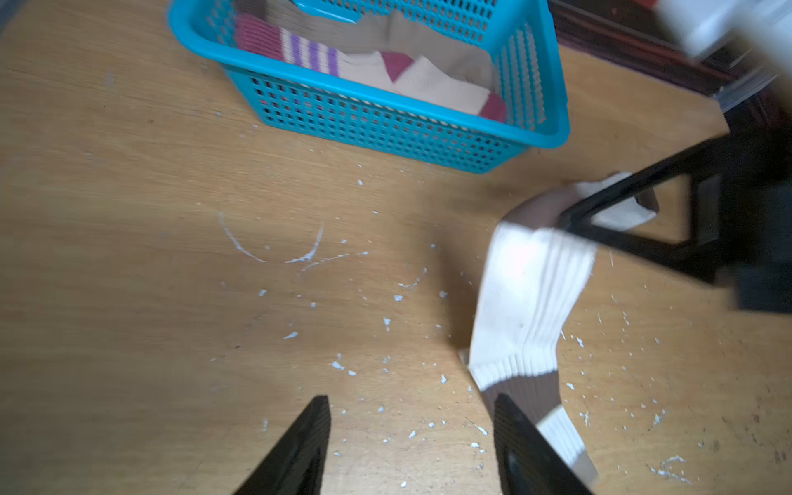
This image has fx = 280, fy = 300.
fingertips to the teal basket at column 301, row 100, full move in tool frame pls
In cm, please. left: 9.2; up: 8.7; forward: 22.0
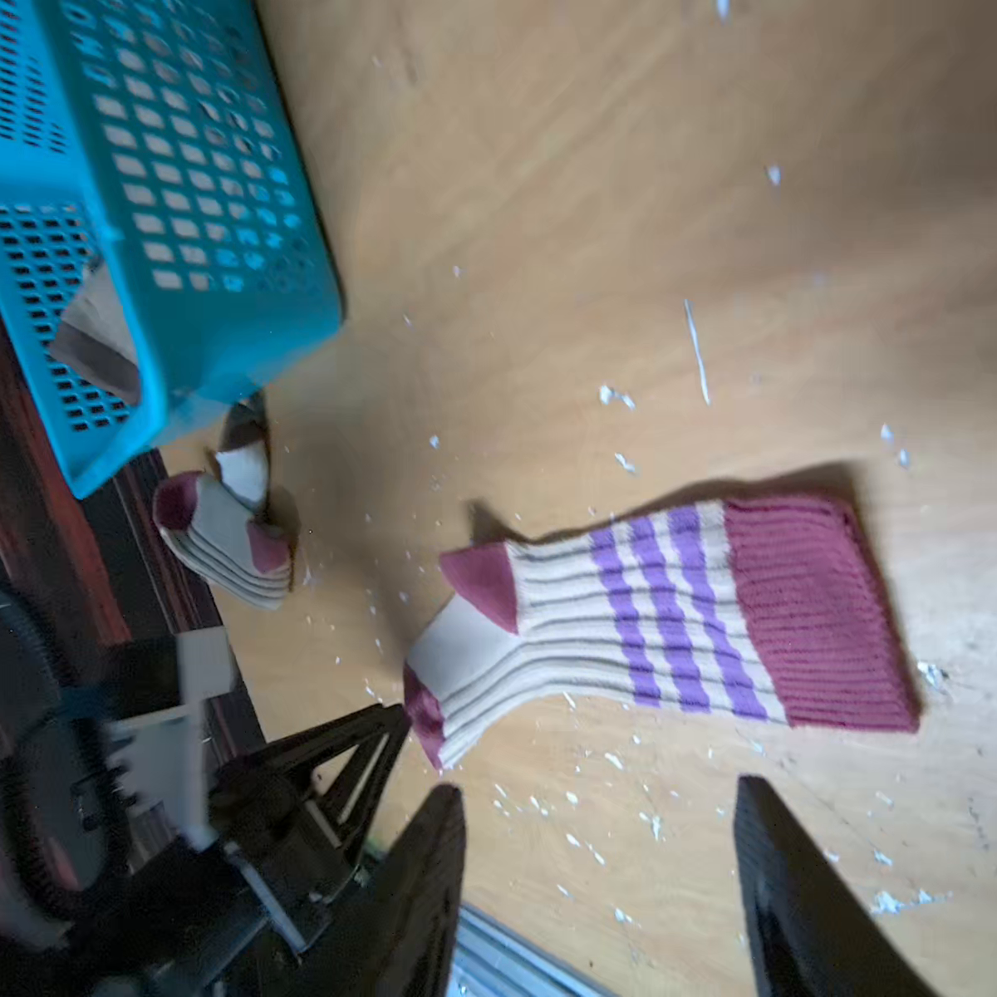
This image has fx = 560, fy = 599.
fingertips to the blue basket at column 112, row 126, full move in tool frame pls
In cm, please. left: 18.0; up: 11.0; forward: 18.3
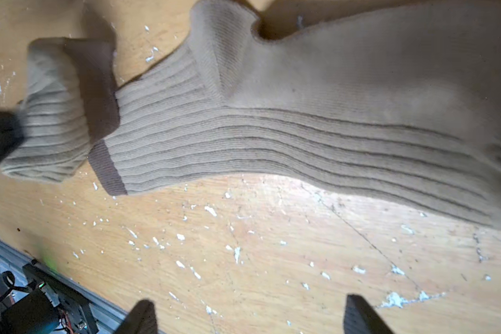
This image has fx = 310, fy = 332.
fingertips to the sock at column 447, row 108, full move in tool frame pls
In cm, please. right: 7.5; up: 4.5; forward: 4.6
